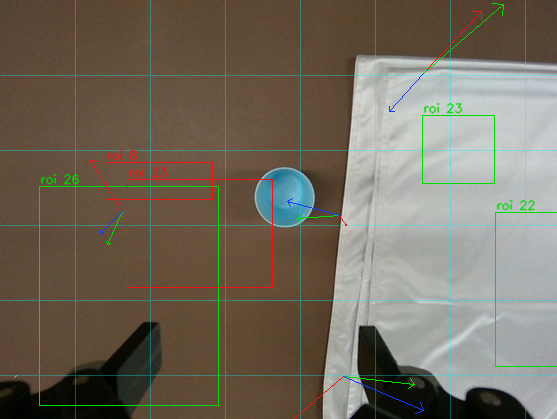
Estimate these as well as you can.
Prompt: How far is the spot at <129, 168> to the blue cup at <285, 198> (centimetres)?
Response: 24.2

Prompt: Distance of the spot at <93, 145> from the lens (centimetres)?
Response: 50.5

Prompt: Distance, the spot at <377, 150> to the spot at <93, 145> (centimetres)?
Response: 42.7

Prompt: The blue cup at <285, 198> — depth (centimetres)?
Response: 51.0

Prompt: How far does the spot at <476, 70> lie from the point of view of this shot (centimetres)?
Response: 47.7

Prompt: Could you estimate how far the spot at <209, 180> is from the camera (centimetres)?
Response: 51.1

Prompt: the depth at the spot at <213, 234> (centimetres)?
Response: 52.4

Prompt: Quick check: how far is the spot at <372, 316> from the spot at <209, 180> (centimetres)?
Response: 33.4

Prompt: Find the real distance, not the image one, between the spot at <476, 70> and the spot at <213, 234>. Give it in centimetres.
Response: 45.2

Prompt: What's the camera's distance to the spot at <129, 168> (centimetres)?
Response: 50.9

